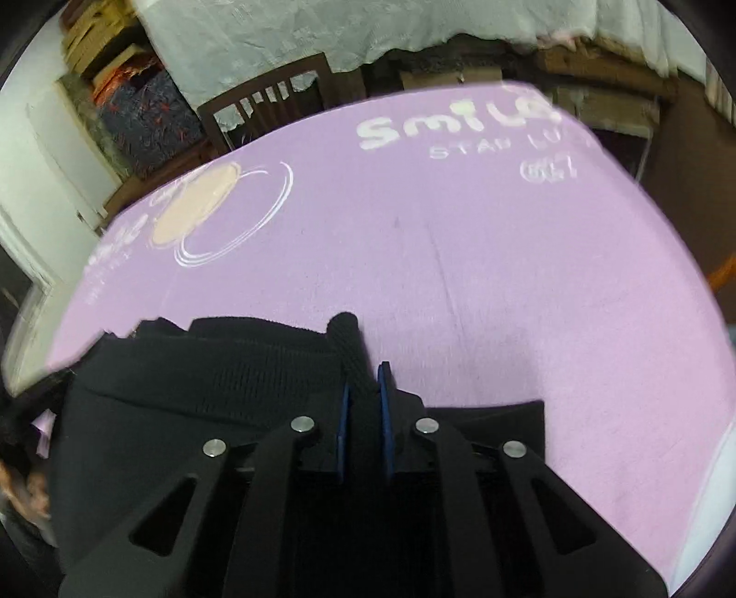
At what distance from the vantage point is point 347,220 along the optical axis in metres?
0.20

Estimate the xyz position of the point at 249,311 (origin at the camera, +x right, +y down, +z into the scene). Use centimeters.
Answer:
(-7.6, 0.6, 17.4)

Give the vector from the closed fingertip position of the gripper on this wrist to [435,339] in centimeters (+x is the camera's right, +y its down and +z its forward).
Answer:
(3.3, -1.8, 0.3)

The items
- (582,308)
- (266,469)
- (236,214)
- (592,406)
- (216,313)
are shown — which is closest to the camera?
(266,469)

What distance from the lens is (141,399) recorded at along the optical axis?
123 mm

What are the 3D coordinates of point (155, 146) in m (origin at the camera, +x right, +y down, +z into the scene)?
(-0.956, -0.707, 0.879)

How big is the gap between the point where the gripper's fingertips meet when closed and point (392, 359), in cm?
1.6

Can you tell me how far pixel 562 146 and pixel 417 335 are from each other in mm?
229

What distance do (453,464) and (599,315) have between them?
0.379ft

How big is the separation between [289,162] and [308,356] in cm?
23.5

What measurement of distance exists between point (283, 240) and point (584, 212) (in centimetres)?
22.2

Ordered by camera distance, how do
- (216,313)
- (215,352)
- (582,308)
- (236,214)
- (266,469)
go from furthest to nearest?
(236,214)
(216,313)
(215,352)
(582,308)
(266,469)

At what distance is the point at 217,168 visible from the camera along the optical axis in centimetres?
34.2

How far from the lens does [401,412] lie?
3.33 inches

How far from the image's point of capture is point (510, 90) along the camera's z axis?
10.20 inches

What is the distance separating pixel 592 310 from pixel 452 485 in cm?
12.0

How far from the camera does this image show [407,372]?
0.415 feet

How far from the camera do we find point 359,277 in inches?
6.50

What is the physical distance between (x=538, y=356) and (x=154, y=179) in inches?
54.70

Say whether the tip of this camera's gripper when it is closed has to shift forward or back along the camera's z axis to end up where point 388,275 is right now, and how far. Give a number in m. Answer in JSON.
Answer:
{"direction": "forward", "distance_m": 0.032}

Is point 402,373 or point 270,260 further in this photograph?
point 270,260

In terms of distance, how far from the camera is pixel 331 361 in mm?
134

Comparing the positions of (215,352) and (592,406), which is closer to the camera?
(592,406)

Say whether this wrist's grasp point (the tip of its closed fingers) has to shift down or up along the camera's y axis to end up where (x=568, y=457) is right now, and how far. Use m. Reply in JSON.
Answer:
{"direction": "down", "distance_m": 0.028}

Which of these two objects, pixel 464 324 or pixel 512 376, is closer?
pixel 512 376

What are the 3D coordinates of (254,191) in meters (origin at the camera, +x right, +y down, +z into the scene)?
(-0.115, -0.115, 0.264)

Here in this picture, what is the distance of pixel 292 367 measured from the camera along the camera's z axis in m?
0.13
